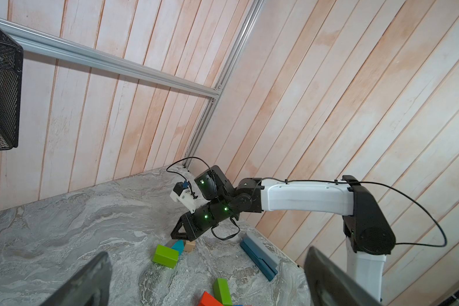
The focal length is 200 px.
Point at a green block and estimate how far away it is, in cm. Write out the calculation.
Pixel: (167, 255)
Opposite edges: (155, 252), (177, 260)
Span in pixels = √((177 - 155)² + (260 - 252)²) = 23 px
Actual span ≈ 5.9 cm
Depth = focal length · actual span / span in pixels = 200 · 5.9 / 23 = 51.3 cm
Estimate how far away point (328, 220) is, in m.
0.764
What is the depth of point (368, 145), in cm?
68.8
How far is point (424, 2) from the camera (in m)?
0.599
